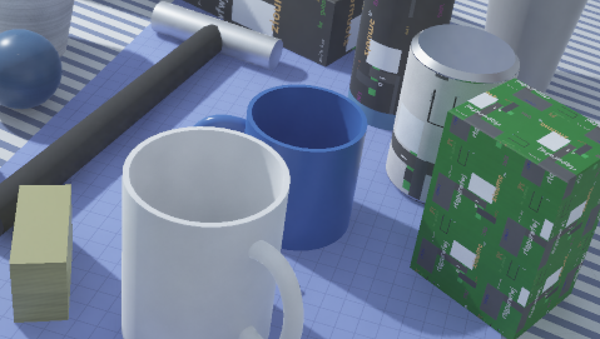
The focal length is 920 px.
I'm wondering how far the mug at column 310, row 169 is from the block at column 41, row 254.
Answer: 15.7 centimeters
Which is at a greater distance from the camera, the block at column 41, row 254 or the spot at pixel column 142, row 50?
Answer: the spot at pixel column 142, row 50
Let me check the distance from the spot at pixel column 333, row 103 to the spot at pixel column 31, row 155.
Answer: 20.9 centimeters
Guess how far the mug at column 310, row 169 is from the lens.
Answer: 55.0 centimeters
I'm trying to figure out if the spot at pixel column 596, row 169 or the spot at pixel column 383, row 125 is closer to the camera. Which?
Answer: the spot at pixel column 596, row 169
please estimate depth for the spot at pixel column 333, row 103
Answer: 60.2 centimeters
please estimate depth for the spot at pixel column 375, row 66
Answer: 68.6 centimeters
